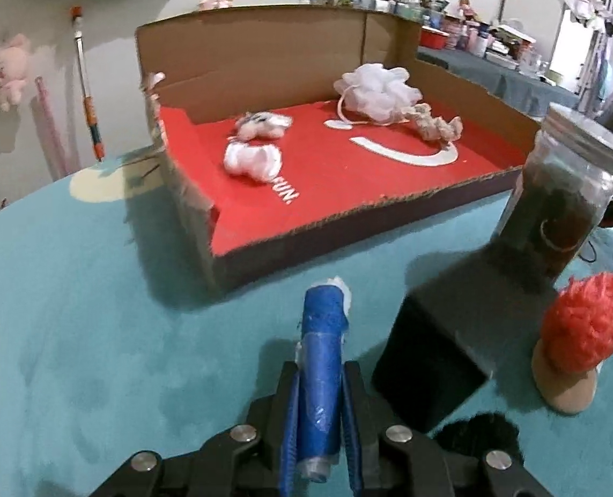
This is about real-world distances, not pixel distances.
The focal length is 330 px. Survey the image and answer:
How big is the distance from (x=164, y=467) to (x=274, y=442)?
0.096ft

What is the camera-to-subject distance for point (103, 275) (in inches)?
7.56

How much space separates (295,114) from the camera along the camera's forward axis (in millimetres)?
384

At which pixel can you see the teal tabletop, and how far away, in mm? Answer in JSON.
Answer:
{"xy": [51, 345], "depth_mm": 150}

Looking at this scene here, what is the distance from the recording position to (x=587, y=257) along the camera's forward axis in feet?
0.766

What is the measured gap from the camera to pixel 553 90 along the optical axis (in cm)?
100.6

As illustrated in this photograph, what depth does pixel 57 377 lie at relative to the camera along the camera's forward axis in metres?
0.136

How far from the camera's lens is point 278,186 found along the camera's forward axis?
26.1 centimetres

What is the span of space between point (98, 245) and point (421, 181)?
0.273 metres

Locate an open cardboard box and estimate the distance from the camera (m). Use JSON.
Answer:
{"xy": [265, 51], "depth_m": 0.338}

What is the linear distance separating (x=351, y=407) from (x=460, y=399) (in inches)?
1.64

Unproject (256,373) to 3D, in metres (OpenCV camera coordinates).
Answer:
(-0.025, 0.060, 0.151)

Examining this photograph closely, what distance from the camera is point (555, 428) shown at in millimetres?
123

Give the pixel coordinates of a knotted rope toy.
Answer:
[437, 126]

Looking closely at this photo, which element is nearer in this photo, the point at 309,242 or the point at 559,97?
the point at 309,242

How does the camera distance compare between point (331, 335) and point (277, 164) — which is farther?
point (277, 164)

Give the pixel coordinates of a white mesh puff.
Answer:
[375,88]

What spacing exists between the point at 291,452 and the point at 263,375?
7.7 centimetres

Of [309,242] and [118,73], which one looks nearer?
[309,242]

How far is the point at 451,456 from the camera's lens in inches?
2.58

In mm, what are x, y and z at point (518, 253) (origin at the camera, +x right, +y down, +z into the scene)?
(95, -1, 126)

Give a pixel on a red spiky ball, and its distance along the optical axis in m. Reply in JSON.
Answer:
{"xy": [592, 321], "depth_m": 0.112}

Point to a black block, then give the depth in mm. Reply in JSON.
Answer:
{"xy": [442, 345], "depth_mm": 97}
